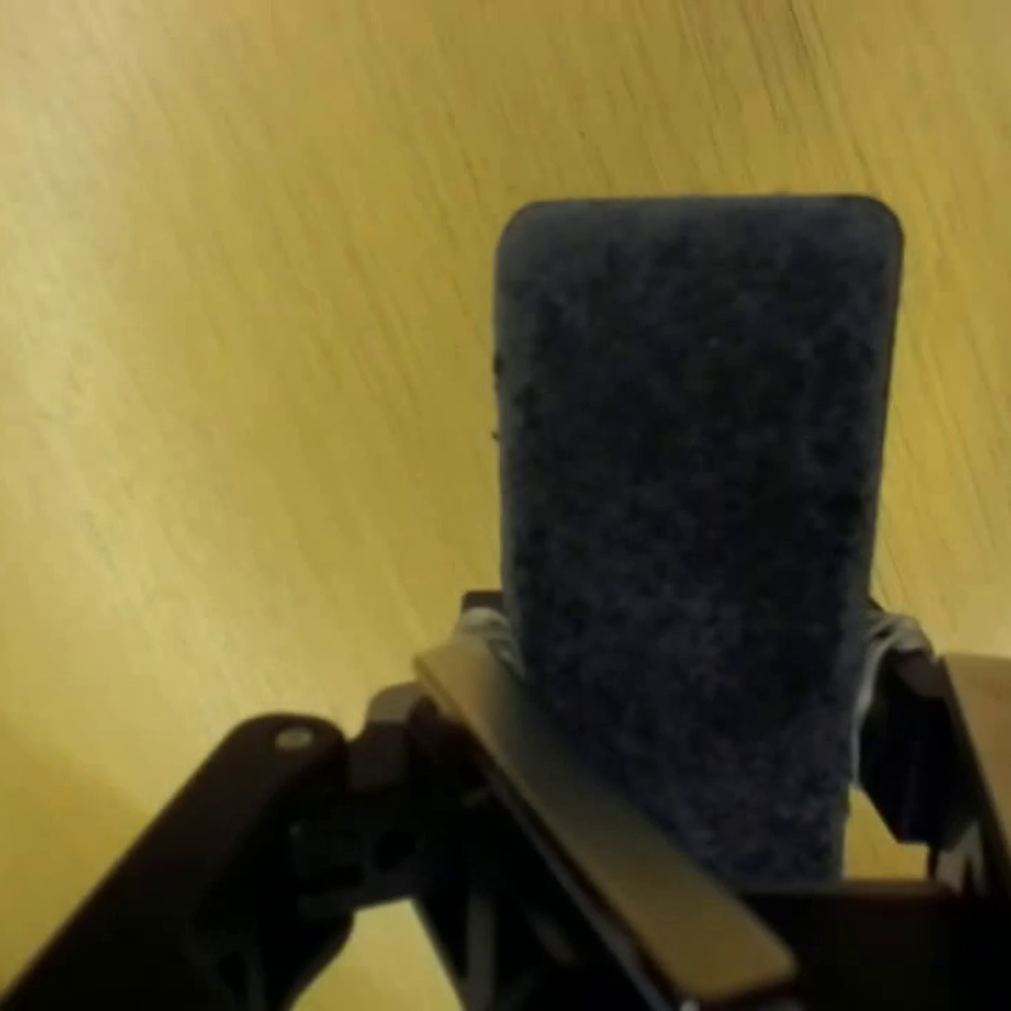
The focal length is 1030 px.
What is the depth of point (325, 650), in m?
0.336
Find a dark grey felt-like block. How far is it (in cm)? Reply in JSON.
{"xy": [692, 311], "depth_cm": 13.5}
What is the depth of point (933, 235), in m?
0.269
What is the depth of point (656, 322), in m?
0.136
